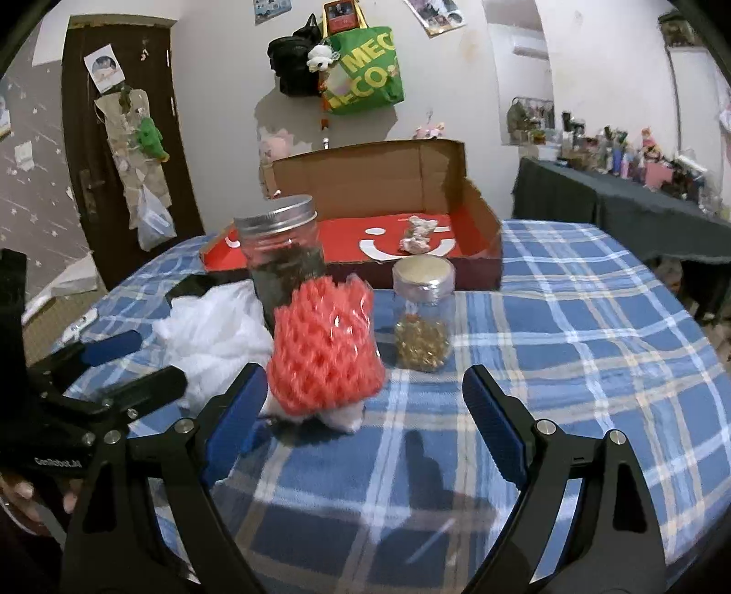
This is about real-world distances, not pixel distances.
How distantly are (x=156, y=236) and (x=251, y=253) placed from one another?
1.347m

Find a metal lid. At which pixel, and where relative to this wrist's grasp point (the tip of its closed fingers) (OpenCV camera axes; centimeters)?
(278, 217), offset (-5.1, -8.1, 3.0)

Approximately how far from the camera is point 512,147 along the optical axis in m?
1.054

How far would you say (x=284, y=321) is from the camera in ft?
0.444

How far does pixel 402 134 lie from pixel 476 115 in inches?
14.11

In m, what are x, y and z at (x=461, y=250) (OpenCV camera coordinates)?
(0.130, -0.054, 0.355)

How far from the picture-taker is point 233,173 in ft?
4.529

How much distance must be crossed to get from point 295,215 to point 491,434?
0.503ft

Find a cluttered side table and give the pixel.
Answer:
[640,183]

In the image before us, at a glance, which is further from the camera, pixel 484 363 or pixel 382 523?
pixel 484 363

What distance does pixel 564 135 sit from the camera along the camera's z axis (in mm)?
844

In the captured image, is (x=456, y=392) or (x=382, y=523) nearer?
(x=382, y=523)

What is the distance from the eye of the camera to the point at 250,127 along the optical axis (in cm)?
122.0

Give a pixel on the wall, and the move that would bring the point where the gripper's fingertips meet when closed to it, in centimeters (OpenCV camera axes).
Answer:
[438,76], offset (33.5, -99.0, 82.3)

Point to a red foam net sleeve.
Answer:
(325, 352)

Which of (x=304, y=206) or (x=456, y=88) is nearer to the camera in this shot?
(x=304, y=206)

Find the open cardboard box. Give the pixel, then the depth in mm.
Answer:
[475,229], 350 mm

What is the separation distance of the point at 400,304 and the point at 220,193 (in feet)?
5.443

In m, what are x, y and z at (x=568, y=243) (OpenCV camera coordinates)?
(0.315, -0.073, 0.344)

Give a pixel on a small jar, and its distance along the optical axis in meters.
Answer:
(423, 315), 0.176 meters

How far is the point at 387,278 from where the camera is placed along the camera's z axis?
0.280 m

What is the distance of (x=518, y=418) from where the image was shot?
7.1cm

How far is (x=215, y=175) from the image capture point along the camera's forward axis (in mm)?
1400
